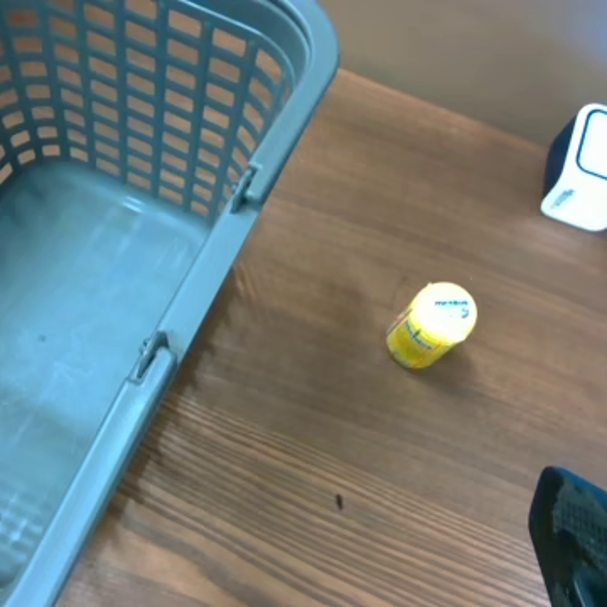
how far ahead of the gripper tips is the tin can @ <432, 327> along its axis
I'd say 35.4 centimetres.

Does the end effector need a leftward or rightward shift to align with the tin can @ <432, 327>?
Right, I think.

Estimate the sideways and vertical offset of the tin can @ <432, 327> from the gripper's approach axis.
You'd move 15.3 centimetres right and 15.9 centimetres down.

